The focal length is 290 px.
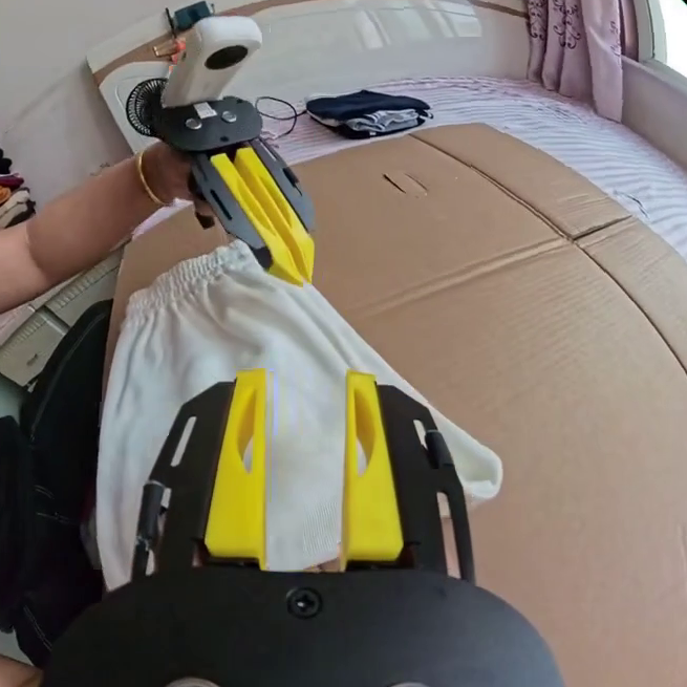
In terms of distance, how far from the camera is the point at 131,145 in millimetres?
943

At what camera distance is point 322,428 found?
271mm

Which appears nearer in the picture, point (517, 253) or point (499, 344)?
point (499, 344)

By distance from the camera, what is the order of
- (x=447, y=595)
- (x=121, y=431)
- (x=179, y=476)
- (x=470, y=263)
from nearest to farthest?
(x=447, y=595) < (x=179, y=476) < (x=121, y=431) < (x=470, y=263)

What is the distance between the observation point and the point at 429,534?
2.35 inches

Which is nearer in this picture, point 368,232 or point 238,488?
point 238,488

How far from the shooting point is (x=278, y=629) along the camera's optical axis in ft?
0.111

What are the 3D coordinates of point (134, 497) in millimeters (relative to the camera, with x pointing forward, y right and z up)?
(236, -225, -165)

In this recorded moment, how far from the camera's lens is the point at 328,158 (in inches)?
28.10

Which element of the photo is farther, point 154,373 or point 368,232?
point 368,232

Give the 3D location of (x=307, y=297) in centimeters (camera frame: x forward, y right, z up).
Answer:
(35.8, -4.3, 5.7)

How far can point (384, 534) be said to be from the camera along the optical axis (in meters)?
0.060

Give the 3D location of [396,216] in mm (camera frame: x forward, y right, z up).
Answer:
(518, 102, 234)

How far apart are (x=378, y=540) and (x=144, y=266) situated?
2.243 feet

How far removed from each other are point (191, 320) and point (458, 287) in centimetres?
37.1

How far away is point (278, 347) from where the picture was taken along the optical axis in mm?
321

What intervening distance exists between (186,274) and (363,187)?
0.418 meters

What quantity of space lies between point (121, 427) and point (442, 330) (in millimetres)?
431

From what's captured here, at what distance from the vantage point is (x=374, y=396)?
0.337ft

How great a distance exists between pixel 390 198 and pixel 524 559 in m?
0.608

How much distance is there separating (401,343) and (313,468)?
18.9 cm

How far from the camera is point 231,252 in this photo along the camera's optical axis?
0.407m

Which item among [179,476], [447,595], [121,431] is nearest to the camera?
[447,595]
